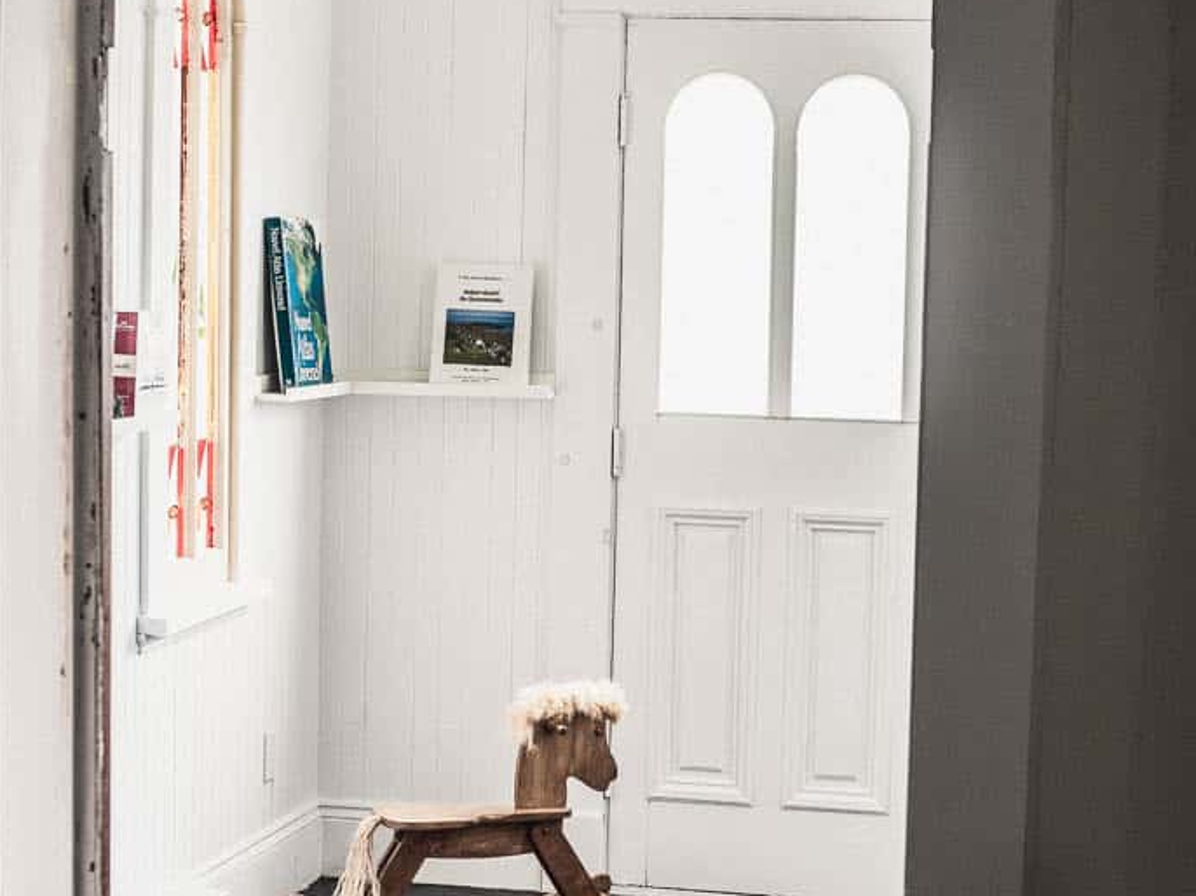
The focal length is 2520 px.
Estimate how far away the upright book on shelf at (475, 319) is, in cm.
697.7
